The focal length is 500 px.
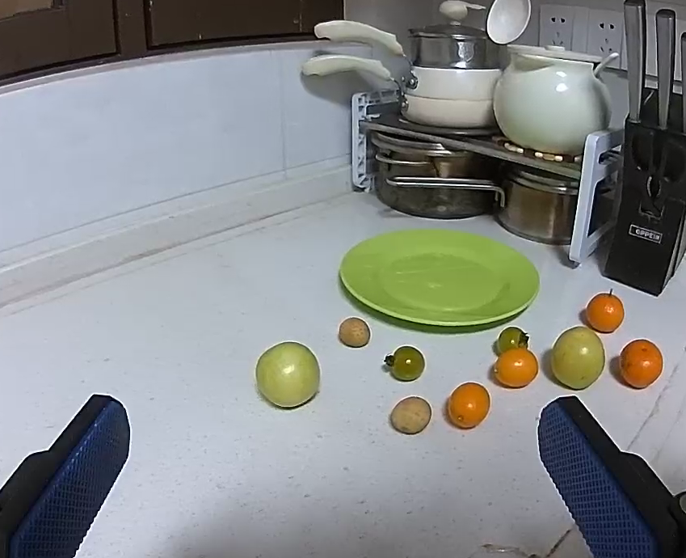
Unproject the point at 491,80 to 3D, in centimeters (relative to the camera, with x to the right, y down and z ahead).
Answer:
(21.5, -28.2, 65.1)

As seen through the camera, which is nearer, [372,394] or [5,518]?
[5,518]

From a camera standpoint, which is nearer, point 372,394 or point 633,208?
point 372,394

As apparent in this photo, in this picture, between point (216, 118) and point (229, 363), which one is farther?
point (216, 118)

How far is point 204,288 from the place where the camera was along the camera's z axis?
55.4cm

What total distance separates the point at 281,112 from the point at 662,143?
0.52 meters

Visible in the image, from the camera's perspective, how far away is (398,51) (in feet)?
2.19

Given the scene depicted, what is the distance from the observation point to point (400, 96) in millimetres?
728

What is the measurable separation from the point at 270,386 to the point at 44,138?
0.41 m

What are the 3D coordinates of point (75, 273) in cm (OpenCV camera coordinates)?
(-33.9, -0.4, 56.8)

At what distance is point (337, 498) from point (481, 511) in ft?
0.31

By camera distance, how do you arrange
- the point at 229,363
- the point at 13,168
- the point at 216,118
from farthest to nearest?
the point at 216,118 → the point at 13,168 → the point at 229,363

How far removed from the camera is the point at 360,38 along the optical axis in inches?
25.64

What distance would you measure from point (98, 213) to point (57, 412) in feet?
0.99

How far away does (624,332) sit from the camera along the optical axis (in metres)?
0.46

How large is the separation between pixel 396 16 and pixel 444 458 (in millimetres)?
699

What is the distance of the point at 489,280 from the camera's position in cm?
55.3

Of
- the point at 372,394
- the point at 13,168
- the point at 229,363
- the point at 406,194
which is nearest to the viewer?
the point at 372,394

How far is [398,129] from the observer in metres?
0.70

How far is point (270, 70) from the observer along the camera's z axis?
0.67 metres

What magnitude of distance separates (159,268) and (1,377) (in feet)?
0.83

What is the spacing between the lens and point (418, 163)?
2.253ft

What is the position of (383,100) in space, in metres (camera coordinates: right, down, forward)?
(0.067, -0.292, 0.780)
